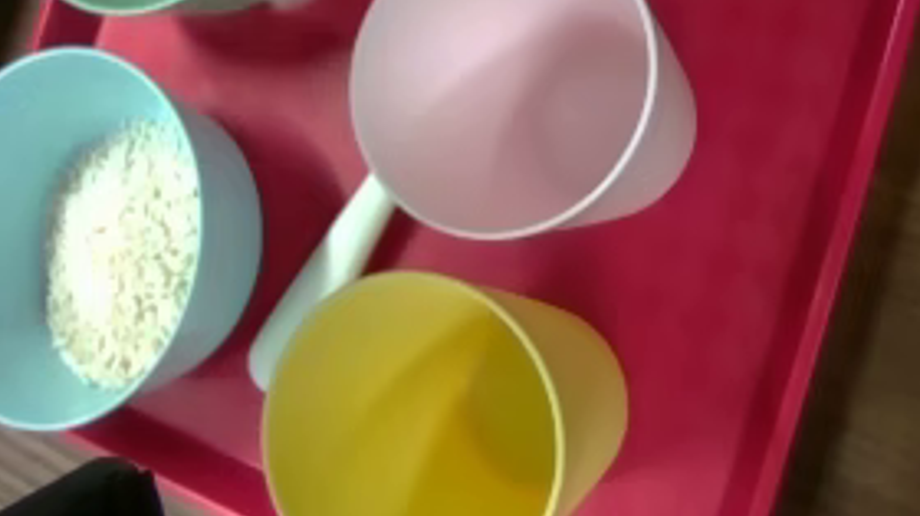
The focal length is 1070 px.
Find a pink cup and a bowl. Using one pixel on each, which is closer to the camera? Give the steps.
Pink cup: pixel (520, 90), depth ~ 25.6 cm
Bowl: pixel (60, 100), depth ~ 35.8 cm
Depths: 25.6 < 35.8
Answer: pink cup
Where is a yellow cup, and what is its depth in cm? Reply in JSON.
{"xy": [445, 405], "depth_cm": 31.2}
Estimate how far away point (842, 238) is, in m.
0.28
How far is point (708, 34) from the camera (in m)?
0.32
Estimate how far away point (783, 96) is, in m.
0.31
